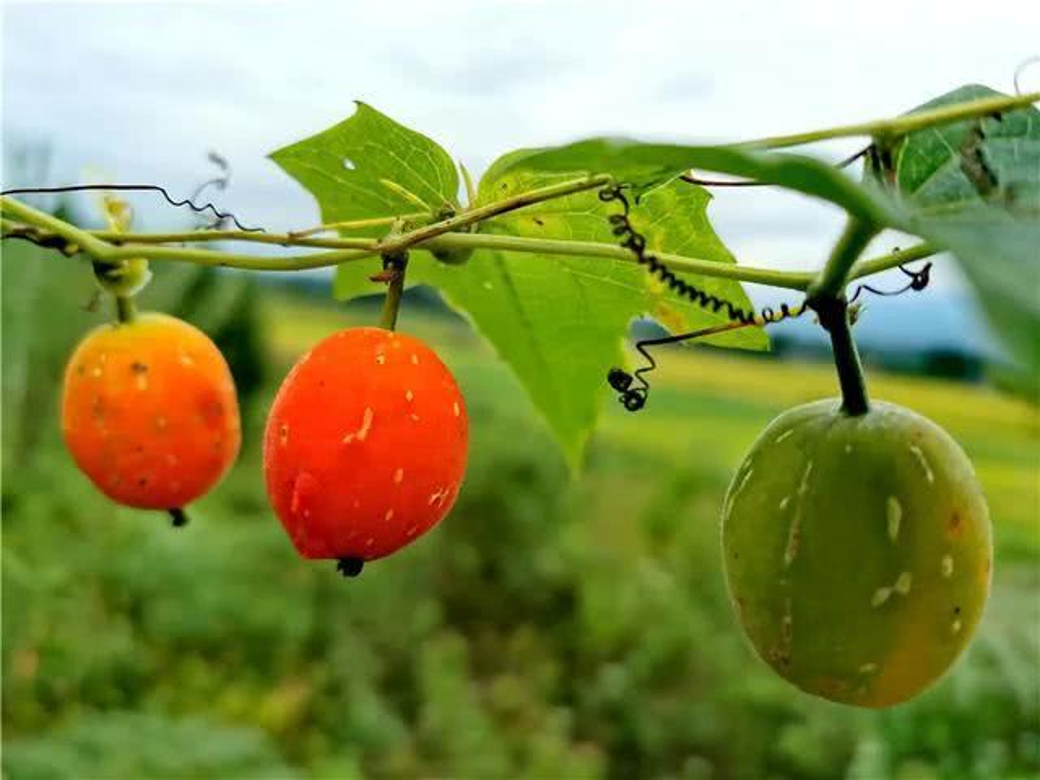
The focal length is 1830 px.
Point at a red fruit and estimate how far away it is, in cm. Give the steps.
Location: (364, 446)
Endpoints: (332, 556), (397, 335)
Size in pixels = sqrt((397 - 332)**2 + (556 - 335)**2) = 230 px
Actual size ~ 4.2 cm
Distance = focal length * actual size / size in pixels = 1830 * 4.2 / 230 = 33.4 cm
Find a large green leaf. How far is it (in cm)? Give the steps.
Location: (517, 285)
Endpoints: (288, 148), (761, 348)
Size in pixels = sqrt((761 - 288)**2 + (348 - 148)**2) = 514 px
Actual size ~ 11.0 cm
Distance = focal length * actual size / size in pixels = 1830 * 11.0 / 514 = 39.2 cm
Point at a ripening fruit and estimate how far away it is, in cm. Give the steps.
Location: (857, 550)
Endpoints: (834, 400), (879, 706)
Size in pixels = sqrt((879 - 834)**2 + (706 - 400)**2) = 309 px
Actual size ~ 5.5 cm
Distance = focal length * actual size / size in pixels = 1830 * 5.5 / 309 = 32.6 cm
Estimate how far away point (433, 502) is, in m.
0.335
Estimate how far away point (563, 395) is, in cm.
42.6
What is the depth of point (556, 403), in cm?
42.8
